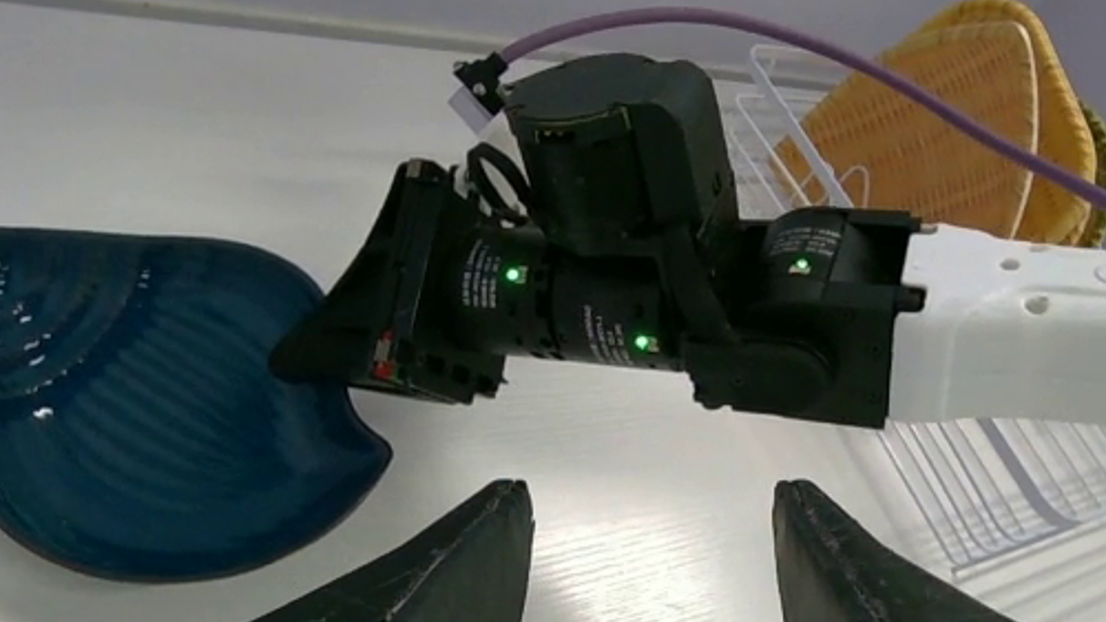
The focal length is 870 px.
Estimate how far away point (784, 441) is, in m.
0.567
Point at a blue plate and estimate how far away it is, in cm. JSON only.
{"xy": [142, 452], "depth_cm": 37.1}
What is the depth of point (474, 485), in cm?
45.8
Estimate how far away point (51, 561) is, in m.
0.342
